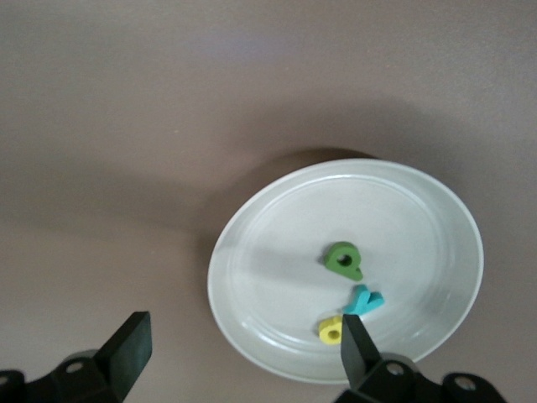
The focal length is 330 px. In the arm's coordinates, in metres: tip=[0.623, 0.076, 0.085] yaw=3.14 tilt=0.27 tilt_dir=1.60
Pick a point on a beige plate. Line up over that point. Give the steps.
Beige plate: pixel (277, 252)
Spot straight below the gripper: (253, 243)
Gap right in the picture ≈ 0.017 m
Gap up in the picture ≈ -0.010 m
Picture right, in the arm's axes = (cos(yaw), sin(yaw)) = (cos(3.14), sin(3.14)) = (-1.000, 0.002)
Picture up, in the arm's axes = (-sin(yaw), cos(yaw)) = (-0.002, -1.000)
Move = gap right × picture right + gap up × picture up = 0.017 × (-1.000, 0.002) + (-0.010) × (-0.002, -1.000) = (-0.017, 0.010) m
Goal = tip + move = (0.623, 0.076) + (-0.017, 0.010) = (0.606, 0.086) m
Length of the move = √((-0.017)² + 0.010²) = 0.01972 m
Lined up to begin with (within 0.02 m)? 0.01972 < 0.02, so yes
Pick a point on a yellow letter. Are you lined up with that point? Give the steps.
Yellow letter: pixel (331, 330)
Spot straight below the gripper: (253, 243)
Gap right in the picture ≈ 0.063 m
Gap up in the picture ≈ -0.090 m
Picture right, in the arm's axes = (cos(yaw), sin(yaw)) = (cos(3.14), sin(3.14)) = (-1.000, 0.002)
Picture up, in the arm's axes = (-sin(yaw), cos(yaw)) = (-0.002, -1.000)
Move = gap right × picture right + gap up × picture up = 0.063 × (-1.000, 0.002) + (-0.090) × (-0.002, -1.000) = (-0.063, 0.090) m
Goal = tip + move = (0.623, 0.076) + (-0.063, 0.090) = (0.560, 0.166) m
Length of the move = √((-0.063)² + 0.090²) = 0.110 m
Lined up (within 0.02 m)? 0.110 ≥ 0.02, so no
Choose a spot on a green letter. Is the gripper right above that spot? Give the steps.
Green letter: pixel (345, 260)
Spot straight below the gripper: (253, 243)
Gap right in the picture ≈ 0.069 m
Gap up in the picture ≈ -0.017 m
Picture right, in the arm's axes = (cos(yaw), sin(yaw)) = (cos(3.14), sin(3.14)) = (-1.000, 0.002)
Picture up, in the arm's axes = (-sin(yaw), cos(yaw)) = (-0.002, -1.000)
Move = gap right × picture right + gap up × picture up = 0.069 × (-1.000, 0.002) + (-0.017) × (-0.002, -1.000) = (-0.069, 0.017) m
Goal = tip + move = (0.623, 0.076) + (-0.069, 0.017) = (0.554, 0.093) m
Length of the move = √((-0.069)² + 0.017²) = 0.071 m
Lined up (within 0.02 m)? 0.071 ≥ 0.02, so no
